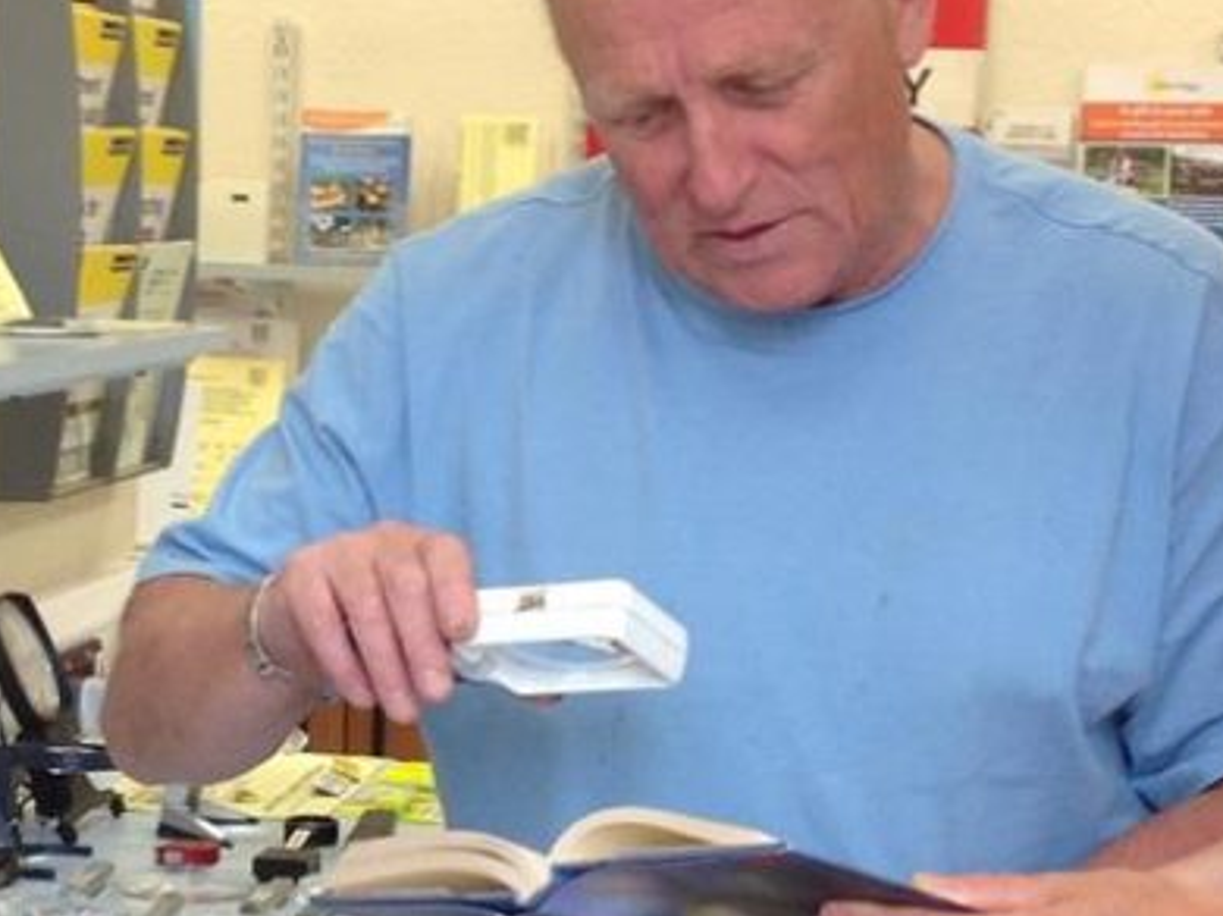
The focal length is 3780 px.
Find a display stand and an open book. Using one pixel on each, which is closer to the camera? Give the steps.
Display stand: pixel (89, 161), depth ~ 227.6 cm
Open book: pixel (613, 895), depth ~ 136.7 cm
Depths: 136.7 < 227.6
Answer: open book
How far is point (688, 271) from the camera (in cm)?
155.1
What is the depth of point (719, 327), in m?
1.560
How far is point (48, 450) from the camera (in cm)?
232.2
